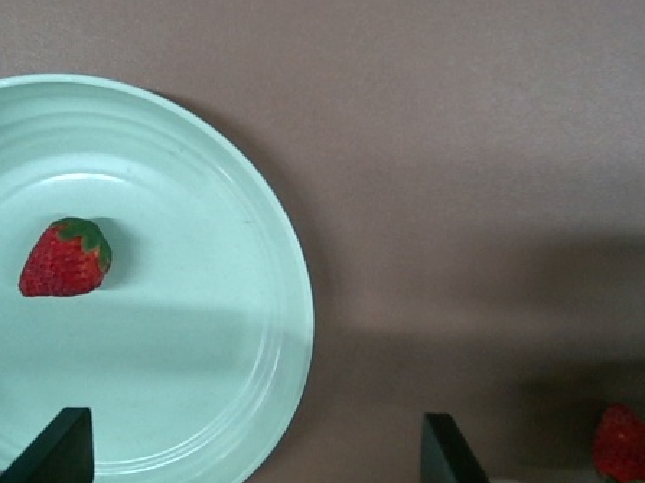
<question>Up or down, and how much, to bring the fingers in line with the strawberry located at column 68, row 261 in the wrist camera picture, in cm? Use signs: + is down.</question>
<answer>-4.6</answer>
<question>Lateral shift needed to align the end effector with the strawberry located at column 68, row 261, in cm? Count right as positive.</question>
<answer>-7.7</answer>
<question>How far is the plate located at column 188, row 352 from the end of the gripper fingers, in cm?</question>
<answer>9.5</answer>
